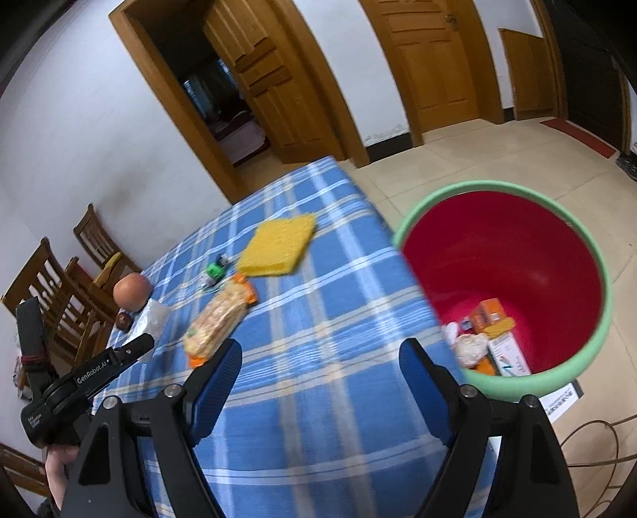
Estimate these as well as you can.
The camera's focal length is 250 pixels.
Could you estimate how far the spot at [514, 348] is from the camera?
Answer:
27.4 cm.
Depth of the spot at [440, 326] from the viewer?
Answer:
14.7 cm.
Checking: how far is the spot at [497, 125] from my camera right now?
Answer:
128.5 cm.
